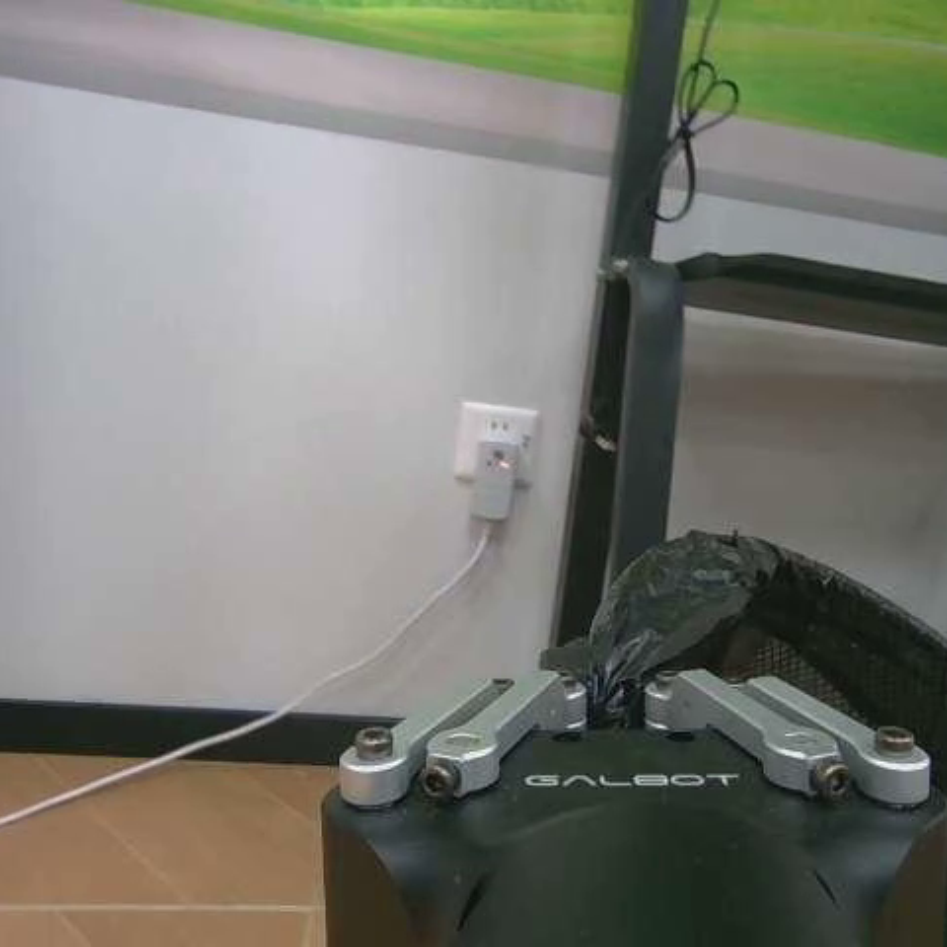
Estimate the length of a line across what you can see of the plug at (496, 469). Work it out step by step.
Real size ≈ 8.6 cm
Opposite edges: (489, 520), (500, 442)
Apparent size = √((500 - 489)² + (520 - 442)²) = 79 px
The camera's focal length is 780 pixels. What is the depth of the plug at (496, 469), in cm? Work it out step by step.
Distance from the camera = focal length × real size / apparent size = 780 × 8.6 / 79 = 84.9 cm
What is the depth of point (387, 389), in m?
0.840
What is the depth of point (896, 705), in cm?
28.8
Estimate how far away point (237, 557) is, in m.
0.848
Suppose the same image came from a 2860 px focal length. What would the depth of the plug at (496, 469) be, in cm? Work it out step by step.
Distance from the camera = focal length × real size / apparent size = 2860 × 8.6 / 79 = 311.3 cm
